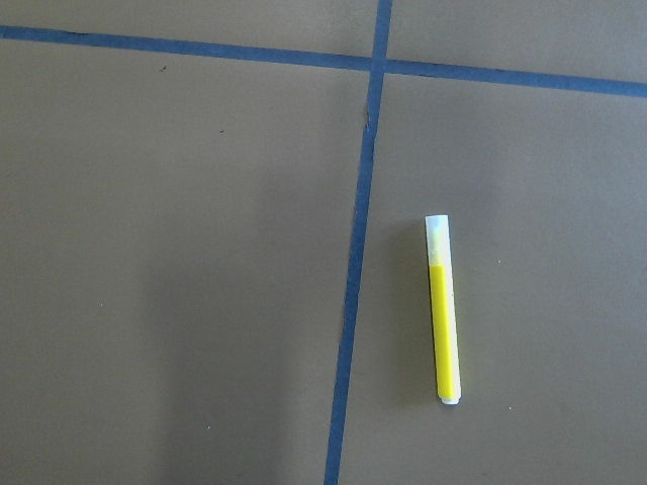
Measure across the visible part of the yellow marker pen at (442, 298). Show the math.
True span: about 13.5 cm
Endpoints: (436, 215), (450, 405)
Span in the image = sqrt((450 - 436)^2 + (405 - 215)^2) = 191 px
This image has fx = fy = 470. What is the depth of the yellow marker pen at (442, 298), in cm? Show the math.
Distance = focal length * true span / span in the image = 470 * 13.5 / 191 = 33.2 cm
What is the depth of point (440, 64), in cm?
34.2
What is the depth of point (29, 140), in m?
0.356
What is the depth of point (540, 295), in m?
0.336
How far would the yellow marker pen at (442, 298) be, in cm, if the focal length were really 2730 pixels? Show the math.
Distance = focal length * true span / span in the image = 2730 * 13.5 / 191 = 193.0 cm
